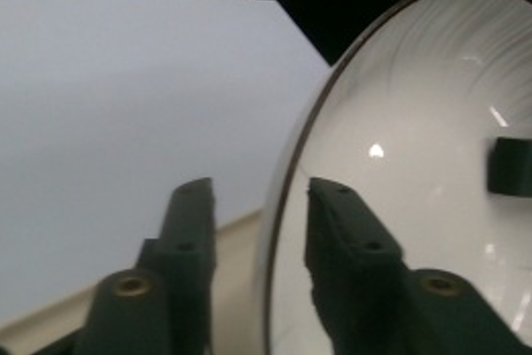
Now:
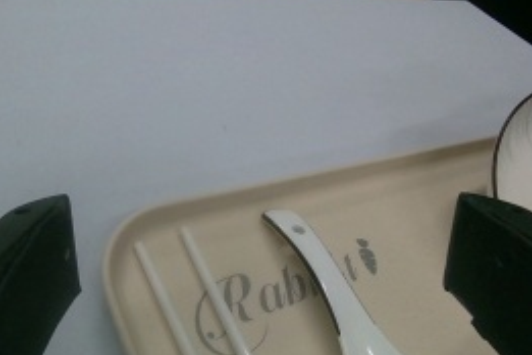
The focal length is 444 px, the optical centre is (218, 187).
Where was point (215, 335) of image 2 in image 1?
out of view
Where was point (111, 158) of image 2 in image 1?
out of view
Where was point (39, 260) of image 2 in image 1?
on the gripper
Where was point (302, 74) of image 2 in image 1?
[26, 130]
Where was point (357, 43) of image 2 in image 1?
[123, 71]
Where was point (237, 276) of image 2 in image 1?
out of view
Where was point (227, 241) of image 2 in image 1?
out of view
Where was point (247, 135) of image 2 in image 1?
out of view
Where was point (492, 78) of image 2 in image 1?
[273, 114]
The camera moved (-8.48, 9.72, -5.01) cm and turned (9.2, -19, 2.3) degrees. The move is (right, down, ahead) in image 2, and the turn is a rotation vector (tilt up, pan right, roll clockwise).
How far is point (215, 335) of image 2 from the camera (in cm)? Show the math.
In image 1: out of view, so can't triangulate
Depth: about 16.5 cm
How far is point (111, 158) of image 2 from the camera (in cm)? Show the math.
In image 1: out of view, so can't triangulate
Depth: about 21.8 cm
